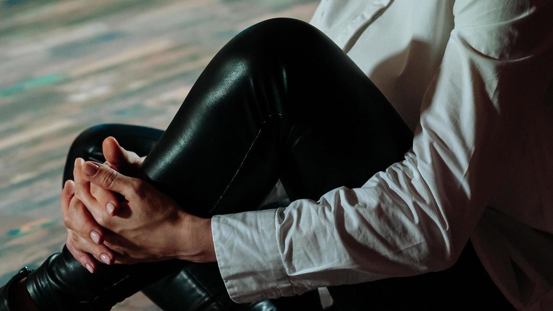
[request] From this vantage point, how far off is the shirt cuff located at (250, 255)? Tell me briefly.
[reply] About 1.48 meters.
